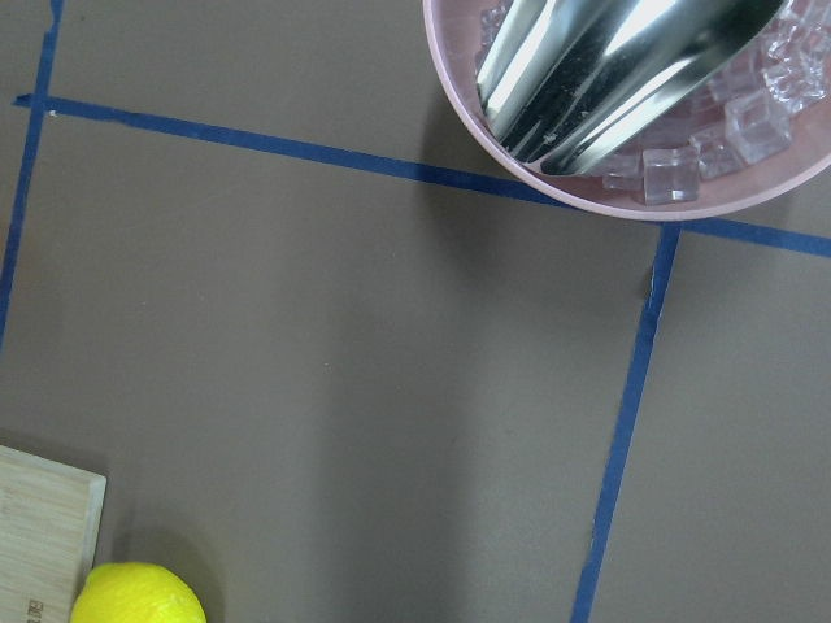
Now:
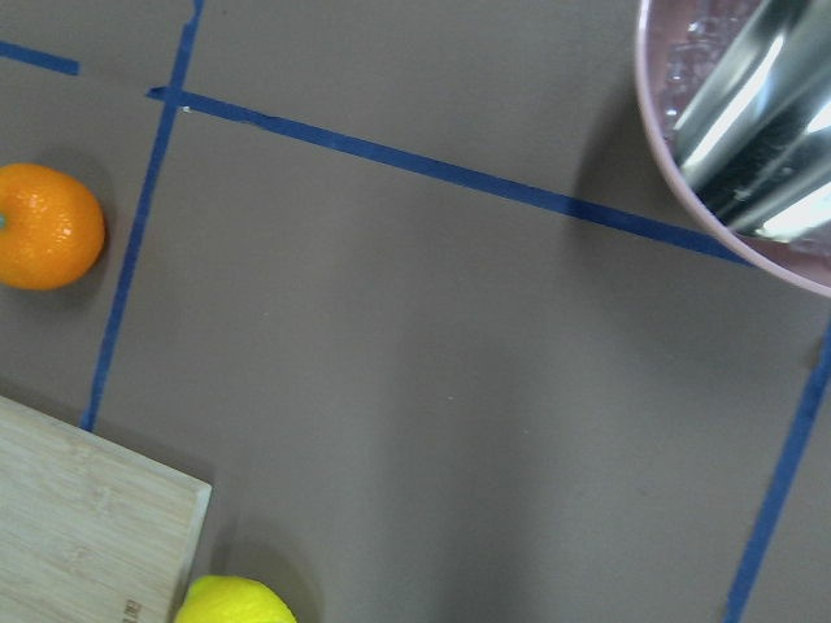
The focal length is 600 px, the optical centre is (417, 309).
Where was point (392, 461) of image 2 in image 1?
[278, 431]
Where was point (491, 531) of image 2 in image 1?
[376, 486]
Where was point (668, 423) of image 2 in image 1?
[525, 363]
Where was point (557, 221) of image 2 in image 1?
[409, 187]
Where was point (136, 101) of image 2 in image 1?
[3, 111]
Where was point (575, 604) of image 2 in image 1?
[460, 546]
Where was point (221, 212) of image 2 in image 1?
[94, 208]
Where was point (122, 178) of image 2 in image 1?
out of view
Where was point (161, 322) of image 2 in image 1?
[44, 321]
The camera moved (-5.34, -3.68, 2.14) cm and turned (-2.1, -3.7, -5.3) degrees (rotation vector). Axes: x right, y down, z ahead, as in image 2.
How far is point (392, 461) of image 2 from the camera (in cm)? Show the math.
In image 1: (278, 431)
Lens distortion: small
Corrected for the turn = (278, 431) rotated by (2.1, 3.7, 5.3) degrees = (310, 396)
Disparity in x = 310 - 392 = -82 px
Pixels from centre = 310 - 417 = -107 px
Depth = (focal length * move right - pixels from centre * move ahead) / disparity = (600 * (-5.34) - (-107) * 2.14) / (-82) = (-3204 - (-228.98)) / (-82) = -2975.02 / (-82) = 36.3 cm
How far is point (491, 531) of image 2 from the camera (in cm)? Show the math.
In image 1: (376, 486)
Lens distortion: small
Corrected for the turn = (376, 486) rotated by (2.1, 3.7, 5.3) degrees = (400, 459)
Disparity in x = 400 - 491 = -91 px
Pixels from centre = 400 - 417 = -17 px
Depth = (focal length * move right - pixels from centre * move ahead) / disparity = (600 * (-5.34) - (-17) * 2.14) / (-91) = (-3204 - (-36.38)) / (-91) = -3167.62 / (-91) = 34.8 cm
